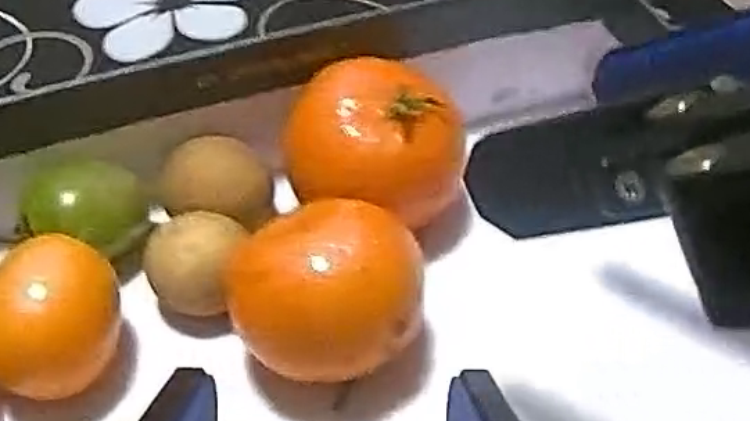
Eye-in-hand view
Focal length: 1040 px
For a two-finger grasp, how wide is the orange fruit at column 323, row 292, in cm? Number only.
3.8
